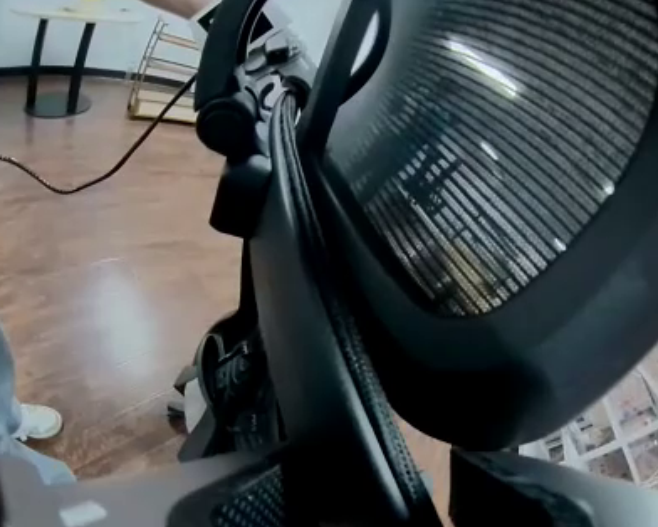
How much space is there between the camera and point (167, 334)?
1.030 m

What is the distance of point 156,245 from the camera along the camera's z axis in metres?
1.296

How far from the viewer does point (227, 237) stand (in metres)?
1.612

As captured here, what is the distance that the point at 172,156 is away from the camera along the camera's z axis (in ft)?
6.017

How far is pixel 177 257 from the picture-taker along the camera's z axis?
1.316m

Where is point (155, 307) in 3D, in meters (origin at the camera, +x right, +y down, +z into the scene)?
(-0.799, 0.168, 1.080)

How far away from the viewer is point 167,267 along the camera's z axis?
1.247m

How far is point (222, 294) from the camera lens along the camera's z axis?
4.338ft

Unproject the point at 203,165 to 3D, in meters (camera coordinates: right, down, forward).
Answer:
(-0.988, -0.786, 1.976)

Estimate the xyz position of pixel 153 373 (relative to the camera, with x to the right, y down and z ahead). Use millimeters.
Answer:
(-725, 398, 891)

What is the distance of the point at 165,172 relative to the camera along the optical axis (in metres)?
1.688

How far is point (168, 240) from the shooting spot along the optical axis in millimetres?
1354
